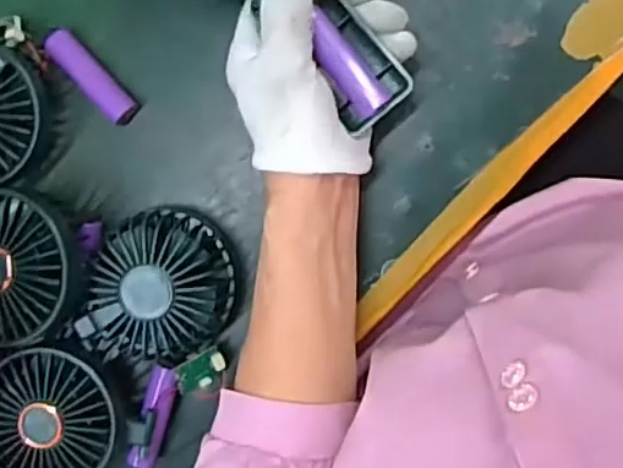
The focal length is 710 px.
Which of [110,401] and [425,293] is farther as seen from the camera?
[425,293]

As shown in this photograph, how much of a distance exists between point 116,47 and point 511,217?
290mm

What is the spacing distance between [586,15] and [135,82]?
0.893 feet

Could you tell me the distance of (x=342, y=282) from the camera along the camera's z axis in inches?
15.60

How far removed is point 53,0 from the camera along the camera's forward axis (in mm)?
427

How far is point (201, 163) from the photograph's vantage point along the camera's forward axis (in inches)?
17.28

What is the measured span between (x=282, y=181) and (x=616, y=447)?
0.20m

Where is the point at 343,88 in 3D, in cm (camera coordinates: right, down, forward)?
(1.7, -7.8, 37.6)

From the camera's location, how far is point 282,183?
0.37m

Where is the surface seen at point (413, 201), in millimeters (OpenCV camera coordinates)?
(61, -20, 425)

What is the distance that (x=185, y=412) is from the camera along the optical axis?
469mm

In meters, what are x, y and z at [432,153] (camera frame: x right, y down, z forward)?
(0.072, -0.048, 0.420)

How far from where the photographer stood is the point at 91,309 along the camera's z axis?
1.366 feet

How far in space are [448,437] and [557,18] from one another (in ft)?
0.80

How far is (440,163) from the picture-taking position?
42.1 centimetres

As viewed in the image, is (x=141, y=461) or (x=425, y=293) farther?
(x=425, y=293)

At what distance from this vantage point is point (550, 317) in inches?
12.63

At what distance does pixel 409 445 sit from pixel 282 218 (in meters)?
0.13

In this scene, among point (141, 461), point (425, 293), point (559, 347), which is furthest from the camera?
point (425, 293)

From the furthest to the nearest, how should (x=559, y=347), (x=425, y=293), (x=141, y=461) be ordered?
(x=425, y=293) > (x=141, y=461) > (x=559, y=347)

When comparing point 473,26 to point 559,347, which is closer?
point 559,347

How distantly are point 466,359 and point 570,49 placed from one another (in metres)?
0.19

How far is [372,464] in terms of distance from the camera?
1.093 feet
